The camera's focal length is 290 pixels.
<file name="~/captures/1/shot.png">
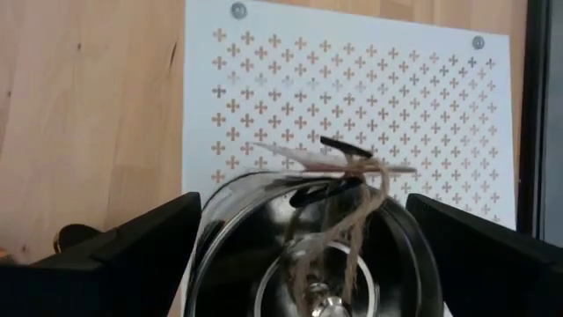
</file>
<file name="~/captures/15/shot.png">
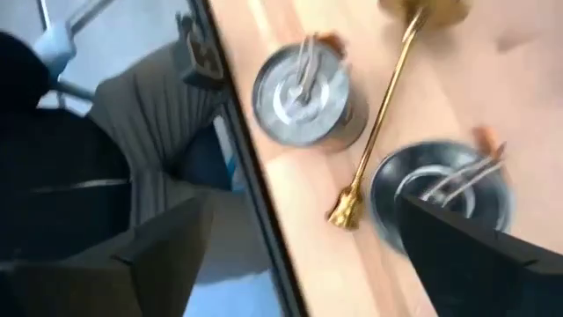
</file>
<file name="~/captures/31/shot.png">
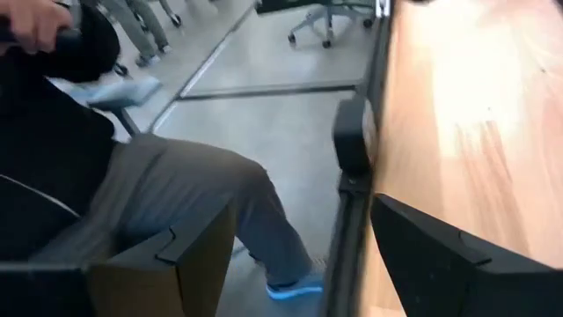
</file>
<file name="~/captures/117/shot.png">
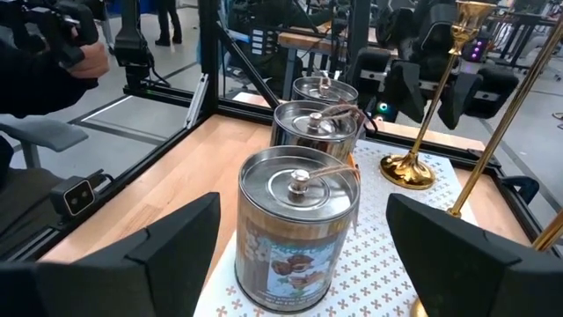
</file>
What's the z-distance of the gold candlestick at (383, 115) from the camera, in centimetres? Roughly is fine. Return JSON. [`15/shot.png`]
{"result_cm": 24}
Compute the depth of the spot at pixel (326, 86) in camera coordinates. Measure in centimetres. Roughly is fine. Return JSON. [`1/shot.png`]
{"result_cm": 18}
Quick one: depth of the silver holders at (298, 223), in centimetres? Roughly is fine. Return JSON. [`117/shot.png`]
{"result_cm": 15}
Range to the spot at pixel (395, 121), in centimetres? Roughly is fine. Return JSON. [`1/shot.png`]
{"result_cm": 19}
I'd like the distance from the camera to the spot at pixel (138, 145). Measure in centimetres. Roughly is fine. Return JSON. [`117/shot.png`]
{"result_cm": 205}
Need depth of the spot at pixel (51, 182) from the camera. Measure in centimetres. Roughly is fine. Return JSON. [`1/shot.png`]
{"result_cm": 27}
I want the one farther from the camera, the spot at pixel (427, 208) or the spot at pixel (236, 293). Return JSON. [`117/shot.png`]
{"result": "spot at pixel (236, 293)"}
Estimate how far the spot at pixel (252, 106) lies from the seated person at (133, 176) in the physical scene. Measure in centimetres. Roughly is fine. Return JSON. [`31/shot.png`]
{"result_cm": 131}
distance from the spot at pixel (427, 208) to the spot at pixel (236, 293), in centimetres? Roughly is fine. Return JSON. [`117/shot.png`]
{"result_cm": 16}
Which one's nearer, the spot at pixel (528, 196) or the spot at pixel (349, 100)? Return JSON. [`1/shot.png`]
{"result": "spot at pixel (349, 100)"}
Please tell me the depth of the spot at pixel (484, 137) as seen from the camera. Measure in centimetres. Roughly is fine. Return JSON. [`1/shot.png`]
{"result_cm": 20}
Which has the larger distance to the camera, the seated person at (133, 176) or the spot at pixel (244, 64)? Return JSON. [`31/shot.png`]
{"result": "spot at pixel (244, 64)"}
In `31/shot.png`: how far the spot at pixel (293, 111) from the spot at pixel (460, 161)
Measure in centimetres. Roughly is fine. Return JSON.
{"result_cm": 152}
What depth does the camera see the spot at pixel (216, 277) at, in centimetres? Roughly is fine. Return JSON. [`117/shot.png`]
{"result_cm": 21}
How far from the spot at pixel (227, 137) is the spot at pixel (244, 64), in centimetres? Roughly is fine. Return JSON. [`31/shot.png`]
{"result_cm": 89}
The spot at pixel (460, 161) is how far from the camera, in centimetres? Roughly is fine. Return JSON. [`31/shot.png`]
{"result_cm": 24}
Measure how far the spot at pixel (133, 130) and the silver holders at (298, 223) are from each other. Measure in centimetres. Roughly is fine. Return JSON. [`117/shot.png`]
{"result_cm": 237}
